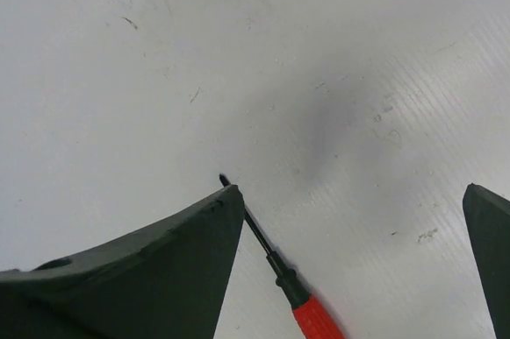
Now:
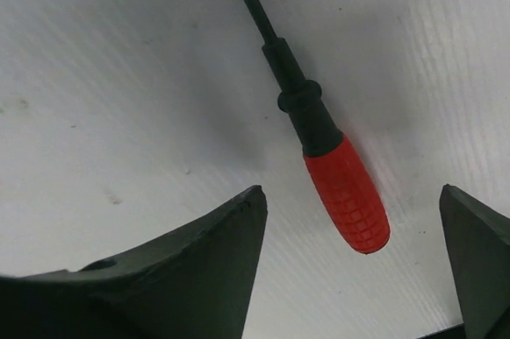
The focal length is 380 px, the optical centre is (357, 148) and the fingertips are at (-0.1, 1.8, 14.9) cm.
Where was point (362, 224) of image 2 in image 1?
out of view
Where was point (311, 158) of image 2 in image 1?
[295, 310]
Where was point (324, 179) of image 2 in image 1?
[303, 321]
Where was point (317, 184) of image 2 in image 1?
[300, 326]
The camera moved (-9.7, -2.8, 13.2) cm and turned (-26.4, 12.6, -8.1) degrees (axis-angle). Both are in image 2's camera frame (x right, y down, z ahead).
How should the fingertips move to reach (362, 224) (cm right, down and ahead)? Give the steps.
Match in image 1: out of view, so can't triangulate
Estimated depth ≈ 16.4 cm
Right of the camera = (x − centre x) × depth / focal length = (362 − 357) × 16.4 / 380 = 0.2 cm
Down from the camera = (y − centre y) × depth / focal length = (224 − 148) × 16.4 / 380 = 3.3 cm
From the fingertips = (right, down, depth) − fingertips = (0.2, 3.3, 16.4) − (-0.1, 1.8, 14.9) = (0.3, 1.5, 1.5) cm
If I closed now, would that point be between the fingertips? no
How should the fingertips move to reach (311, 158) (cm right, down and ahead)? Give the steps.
Match in image 1: (295, 310)
Lens distortion: small
Corrected for the turn = (295, 310) rotated by (26.4, -12.6, 8.1) degrees = (202, 114)
Parallax in x = 202 − 311 = -109 px
Pixels from centre = 202 − 357 = -155 px
Depth = (focal length × move right − pixels from centre × move ahead) / parallax = (380 × (-9.7) − (-155) × 13.2) / (-109) = (-3686 − (-2046)) / (-109) = -1640 / (-109) = 15.0 cm
Right of the camera = (x − centre x) × depth / focal length = (311 − 357) × 15.0 / 380 = -1.8 cm
Down from the camera = (y − centre y) × depth / focal length = (158 − 148) × 15.0 / 380 = 0.4 cm
From the fingertips = (right, down, depth) − fingertips = (-1.8, 0.4, 15.0) − (-0.1, 1.8, 14.9) = (-1.7, -1.4, 0.1) cm
If I closed now, would that point be between the fingertips? maybe
